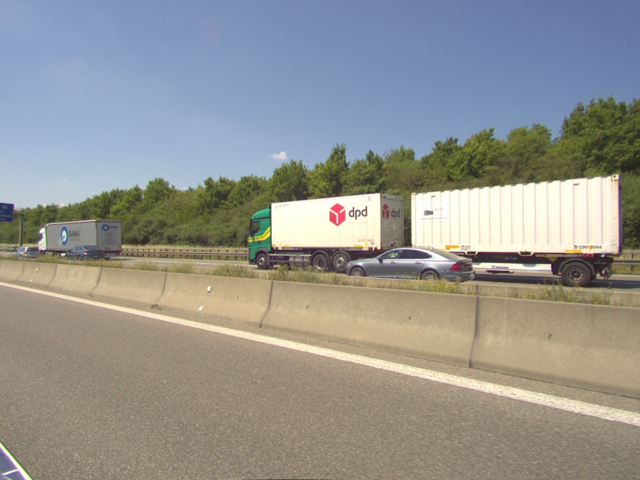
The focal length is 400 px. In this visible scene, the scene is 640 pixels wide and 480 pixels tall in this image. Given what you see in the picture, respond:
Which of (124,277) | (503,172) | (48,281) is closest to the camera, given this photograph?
(124,277)

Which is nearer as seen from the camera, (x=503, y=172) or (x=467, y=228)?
(x=467, y=228)

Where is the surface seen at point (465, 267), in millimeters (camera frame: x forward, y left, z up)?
(13405, -4719, -870)

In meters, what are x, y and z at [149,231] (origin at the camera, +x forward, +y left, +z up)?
(64.08, 28.10, 1.40)

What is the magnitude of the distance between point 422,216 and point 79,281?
1386cm

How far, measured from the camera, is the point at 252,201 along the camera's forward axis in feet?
196

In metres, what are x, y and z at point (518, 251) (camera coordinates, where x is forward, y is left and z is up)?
(16.01, -7.64, -0.42)

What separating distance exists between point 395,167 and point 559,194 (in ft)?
126

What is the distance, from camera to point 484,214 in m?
16.7

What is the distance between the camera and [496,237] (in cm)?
1648

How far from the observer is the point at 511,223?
635 inches

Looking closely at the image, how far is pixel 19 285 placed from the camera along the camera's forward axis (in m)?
14.4

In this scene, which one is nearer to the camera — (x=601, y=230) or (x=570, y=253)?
(x=601, y=230)

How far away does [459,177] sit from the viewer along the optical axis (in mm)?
41008

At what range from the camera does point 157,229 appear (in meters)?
64.2

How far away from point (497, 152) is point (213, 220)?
38.1 meters

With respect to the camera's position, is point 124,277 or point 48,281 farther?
point 48,281

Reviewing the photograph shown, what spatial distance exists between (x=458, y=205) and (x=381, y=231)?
382 centimetres

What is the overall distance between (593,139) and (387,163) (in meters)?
27.0

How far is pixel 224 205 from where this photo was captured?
62.3m

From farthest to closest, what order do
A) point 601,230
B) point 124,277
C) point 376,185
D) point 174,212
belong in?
point 174,212
point 376,185
point 601,230
point 124,277

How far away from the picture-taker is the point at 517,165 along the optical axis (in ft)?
139

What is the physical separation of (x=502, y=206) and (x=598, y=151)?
26.3 m
